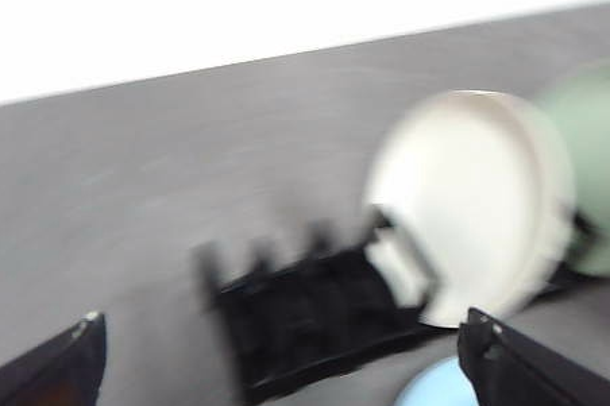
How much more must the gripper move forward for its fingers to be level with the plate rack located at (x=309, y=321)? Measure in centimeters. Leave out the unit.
34.9
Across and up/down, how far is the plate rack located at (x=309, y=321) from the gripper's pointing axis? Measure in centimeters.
right by 2.1, down by 20.8
